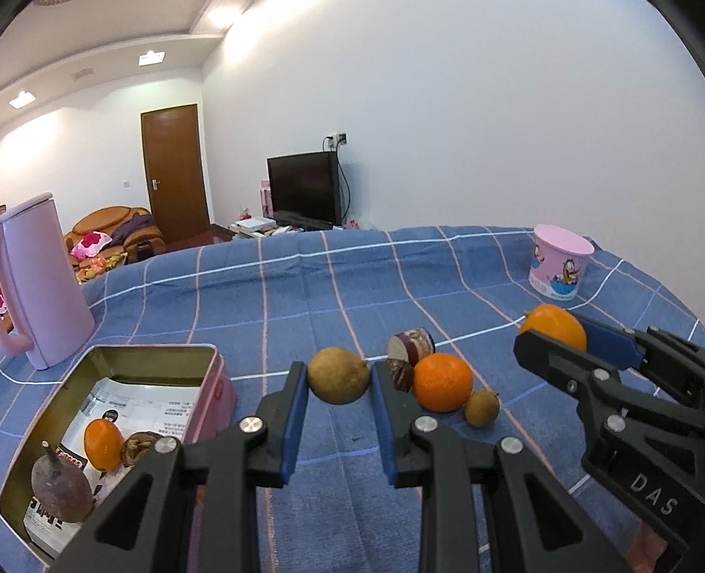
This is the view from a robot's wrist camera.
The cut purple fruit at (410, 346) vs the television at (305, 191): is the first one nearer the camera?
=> Yes.
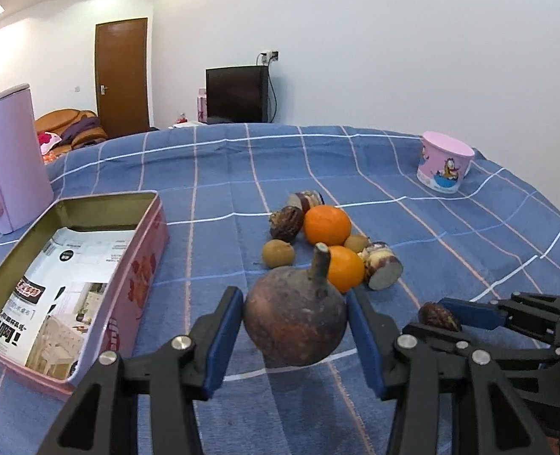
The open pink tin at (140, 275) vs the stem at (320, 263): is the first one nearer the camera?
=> No.
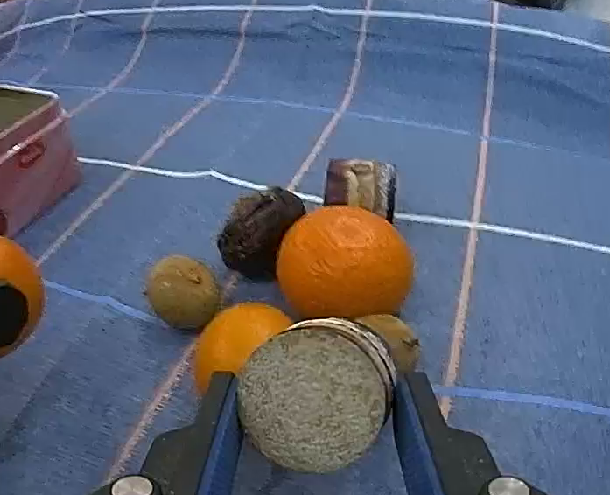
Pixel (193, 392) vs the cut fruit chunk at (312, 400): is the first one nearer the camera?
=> No.
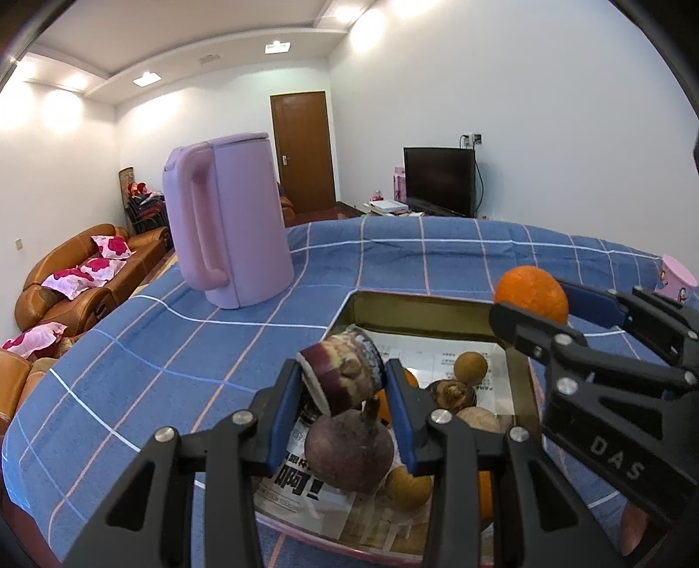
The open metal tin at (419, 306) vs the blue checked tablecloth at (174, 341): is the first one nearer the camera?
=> Yes.
